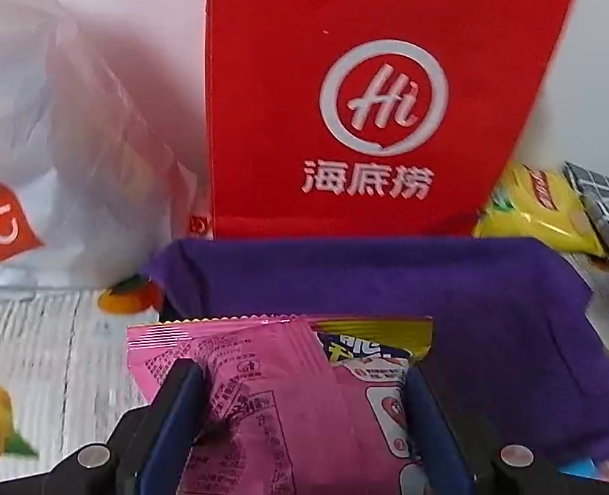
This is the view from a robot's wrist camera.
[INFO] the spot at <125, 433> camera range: 7.9 cm
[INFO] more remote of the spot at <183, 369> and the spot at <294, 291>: The spot at <294, 291>
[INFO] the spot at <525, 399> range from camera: 29.8 cm
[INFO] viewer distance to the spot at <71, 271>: 29.3 cm
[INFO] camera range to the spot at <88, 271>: 30.1 cm
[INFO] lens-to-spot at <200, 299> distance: 32.1 cm
